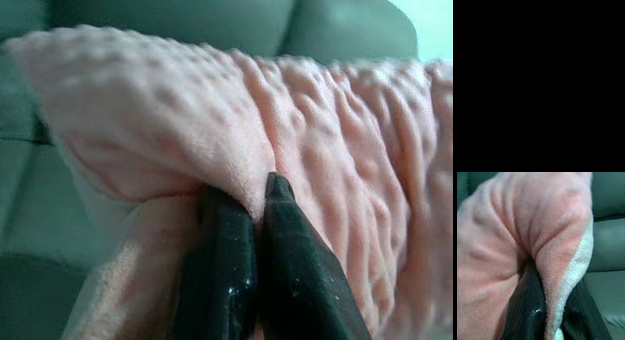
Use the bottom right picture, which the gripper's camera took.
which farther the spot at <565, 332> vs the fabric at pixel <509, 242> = the fabric at pixel <509, 242>
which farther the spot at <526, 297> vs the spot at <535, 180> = the spot at <535, 180>
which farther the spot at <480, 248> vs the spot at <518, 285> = the spot at <480, 248>
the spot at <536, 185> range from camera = 8 centimetres
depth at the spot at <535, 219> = 8 centimetres
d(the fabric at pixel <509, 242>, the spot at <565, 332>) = 6 centimetres
